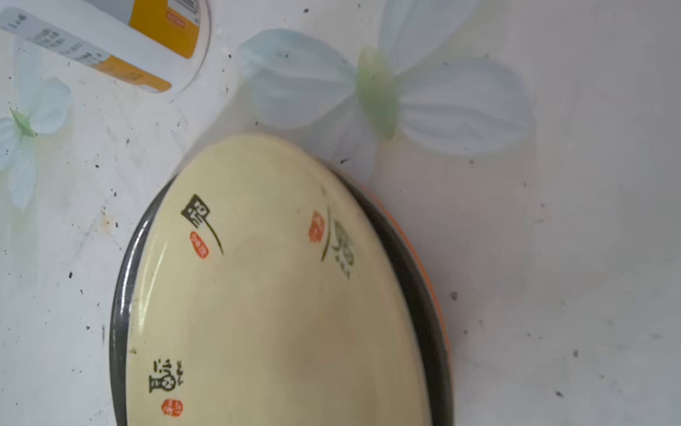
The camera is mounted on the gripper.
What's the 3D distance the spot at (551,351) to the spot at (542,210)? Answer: I'd say 4.0 cm.
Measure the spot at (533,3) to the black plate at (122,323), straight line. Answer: 18.7 cm or so.
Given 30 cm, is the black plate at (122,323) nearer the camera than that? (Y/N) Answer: Y.
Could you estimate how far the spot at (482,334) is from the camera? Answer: Depth: 12.7 cm.
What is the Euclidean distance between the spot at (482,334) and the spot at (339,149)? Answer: About 7.9 cm.
